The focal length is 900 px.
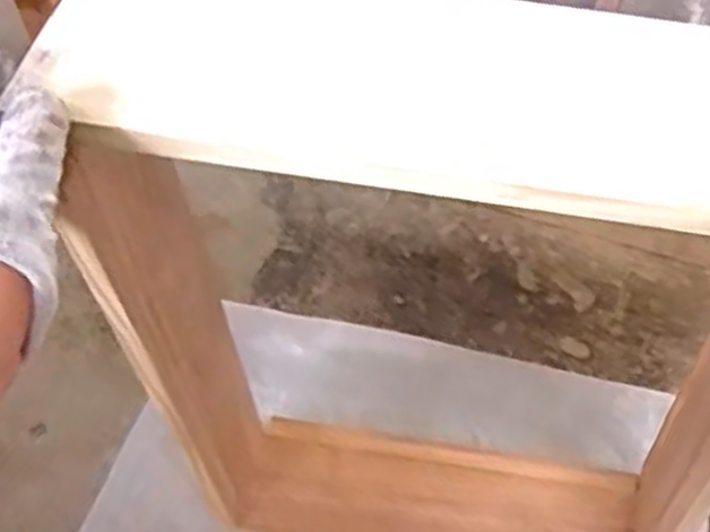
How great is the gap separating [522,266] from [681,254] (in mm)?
175

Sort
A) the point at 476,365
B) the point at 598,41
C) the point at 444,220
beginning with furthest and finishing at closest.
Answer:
the point at 444,220
the point at 476,365
the point at 598,41

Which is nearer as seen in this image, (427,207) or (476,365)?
(476,365)

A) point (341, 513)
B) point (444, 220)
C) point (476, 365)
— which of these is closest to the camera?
point (341, 513)

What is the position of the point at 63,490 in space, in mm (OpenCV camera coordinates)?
(-274, 215, 888)

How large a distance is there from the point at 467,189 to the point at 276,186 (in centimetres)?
69.7

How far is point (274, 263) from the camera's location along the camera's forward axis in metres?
1.020

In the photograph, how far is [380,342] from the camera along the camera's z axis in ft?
3.135

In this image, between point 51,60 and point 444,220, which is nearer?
point 51,60

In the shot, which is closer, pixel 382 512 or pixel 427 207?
pixel 382 512

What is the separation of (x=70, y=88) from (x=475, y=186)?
186mm

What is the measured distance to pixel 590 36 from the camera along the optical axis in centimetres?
42.5

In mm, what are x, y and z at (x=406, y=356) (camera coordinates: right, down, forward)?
(55, 95, 943)

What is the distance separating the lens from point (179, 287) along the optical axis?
2.079 ft

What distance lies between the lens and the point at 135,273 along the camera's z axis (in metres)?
0.562

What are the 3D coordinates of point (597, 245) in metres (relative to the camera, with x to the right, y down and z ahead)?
(0.272, -0.023, 0.987)

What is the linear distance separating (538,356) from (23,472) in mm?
519

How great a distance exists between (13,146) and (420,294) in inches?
25.42

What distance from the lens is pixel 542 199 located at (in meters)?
0.392

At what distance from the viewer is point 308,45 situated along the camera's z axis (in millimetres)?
448

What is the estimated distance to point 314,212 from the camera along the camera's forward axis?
106.0 centimetres

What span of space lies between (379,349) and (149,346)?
387mm

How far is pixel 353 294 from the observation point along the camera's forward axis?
0.995 metres
